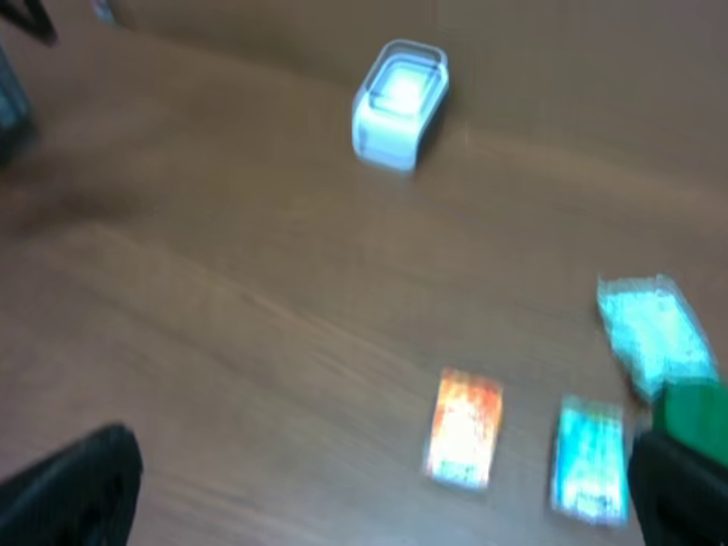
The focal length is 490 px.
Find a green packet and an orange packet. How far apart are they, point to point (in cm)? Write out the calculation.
Green packet: pixel (590, 492), depth ≈ 35.2 cm
Orange packet: pixel (463, 439), depth ≈ 37.7 cm
Difference in the image plane ≈ 9.3 cm
Depth difference = 37.7 − 35.2 = 2.5 cm
Total distance = √(difference in the image plane² + depth difference²) = √(9.3² + 2.5²) = 9.6 cm
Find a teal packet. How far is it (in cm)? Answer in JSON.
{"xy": [658, 340], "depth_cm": 43.0}
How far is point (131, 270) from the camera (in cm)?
52.5
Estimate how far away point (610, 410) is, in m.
0.417
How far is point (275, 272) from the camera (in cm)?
51.9
